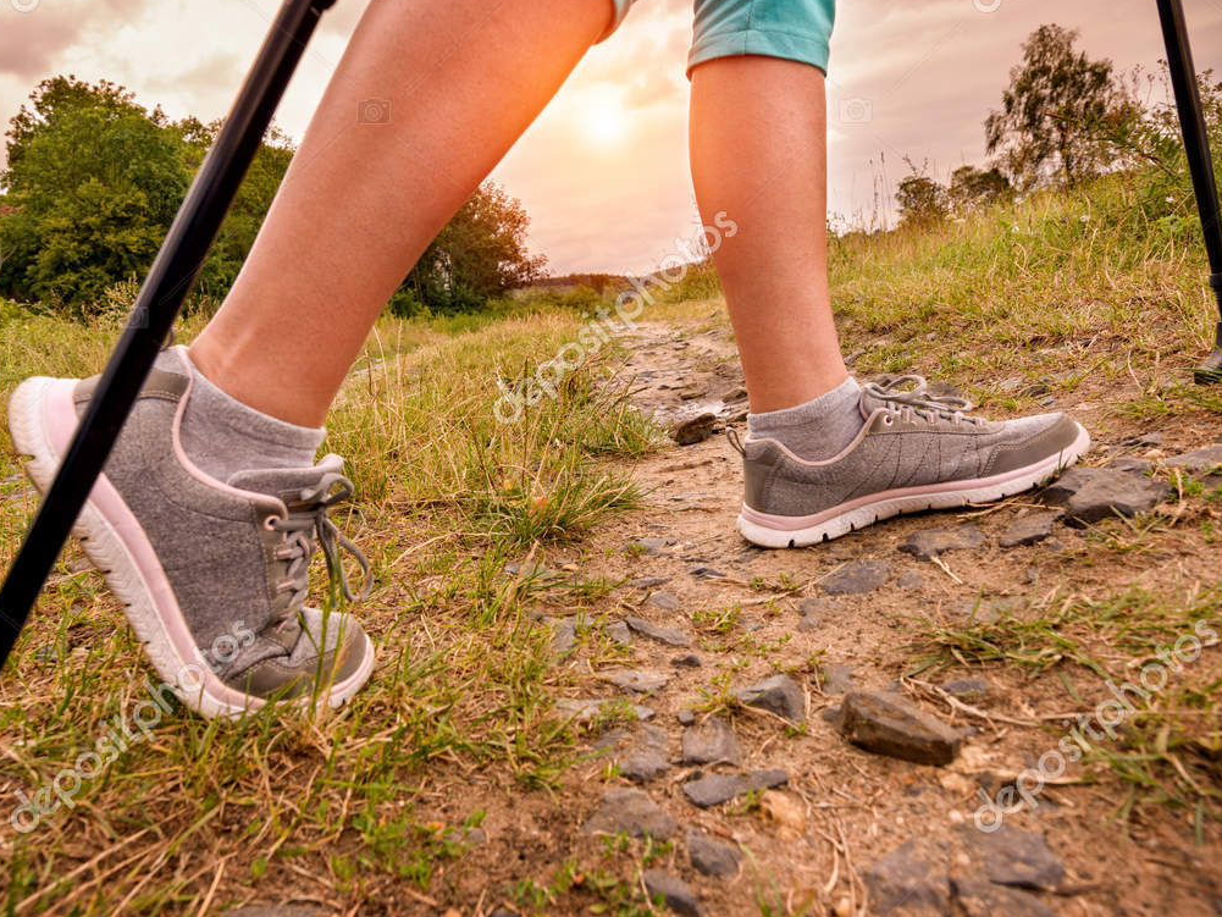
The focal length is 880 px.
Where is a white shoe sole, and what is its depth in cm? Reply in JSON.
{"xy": [139, 565], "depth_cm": 46.3}
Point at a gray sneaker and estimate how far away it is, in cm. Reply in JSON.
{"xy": [205, 552], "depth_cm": 47.8}
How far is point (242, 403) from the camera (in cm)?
46.6
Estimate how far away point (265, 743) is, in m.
0.470
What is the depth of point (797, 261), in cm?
66.9
